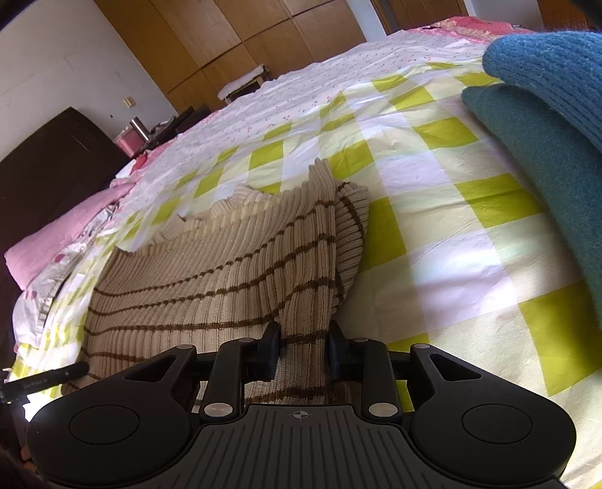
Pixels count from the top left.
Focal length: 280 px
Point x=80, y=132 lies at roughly 110 centimetres from the camera.
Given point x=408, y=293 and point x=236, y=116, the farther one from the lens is point x=236, y=116.
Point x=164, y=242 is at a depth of 33 centimetres.
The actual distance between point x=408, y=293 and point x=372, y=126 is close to 22 centimetres.
